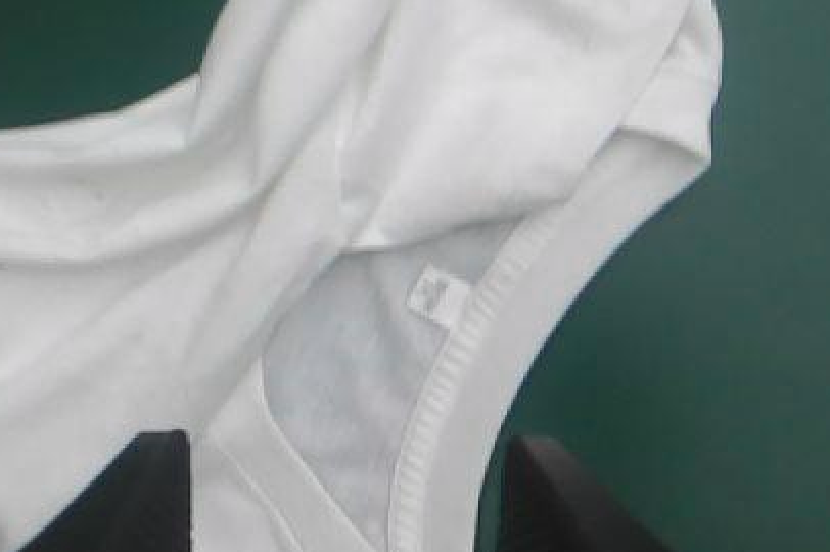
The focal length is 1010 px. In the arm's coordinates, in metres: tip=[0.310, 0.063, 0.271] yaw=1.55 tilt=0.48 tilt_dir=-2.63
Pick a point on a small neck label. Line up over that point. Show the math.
Small neck label: pixel (438, 291)
Spot straight below the gripper: (494, 381)
Error right in the image: about -0.018 m
Error up in the image: about 0.027 m
Image right, in the arm's axes = (cos(yaw), sin(yaw)) = (cos(1.55), sin(1.55)) = (0.021, 1.000)
Image up, in the arm's axes = (-sin(yaw), cos(yaw)) = (-1.000, 0.021)
Move = error right * image right + error up * image up = -0.018 * (0.021, 1.000) + 0.027 * (-1.000, 0.021) = (-0.027, -0.017) m
Goal = tip + move = (0.310, 0.063) + (-0.027, -0.017) = (0.283, 0.046) m
Distance to move = sqrt((-0.027)^2 + (-0.017)^2) = 0.032 m
Lined up already (within 0.02 m)? 0.032 >= 0.02, so no
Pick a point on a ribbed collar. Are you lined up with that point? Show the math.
Ribbed collar: pixel (469, 399)
Spot straight below the gripper: (494, 381)
Error right in the image: about -0.008 m
Error up in the image: about -0.005 m
Image right, in the arm's axes = (cos(yaw), sin(yaw)) = (cos(1.55), sin(1.55)) = (0.021, 1.000)
Image up, in the arm's axes = (-sin(yaw), cos(yaw)) = (-1.000, 0.021)
Move = error right * image right + error up * image up = -0.008 * (0.021, 1.000) + (-0.005) * (-1.000, 0.021) = (0.005, -0.008) m
Goal = tip + move = (0.310, 0.063) + (0.005, -0.008) = (0.315, 0.055) m
Distance to move = sqrt(0.005^2 + (-0.008)^2) = 0.009 m
Lined up (within 0.02 m)? 0.009 < 0.02, so yes
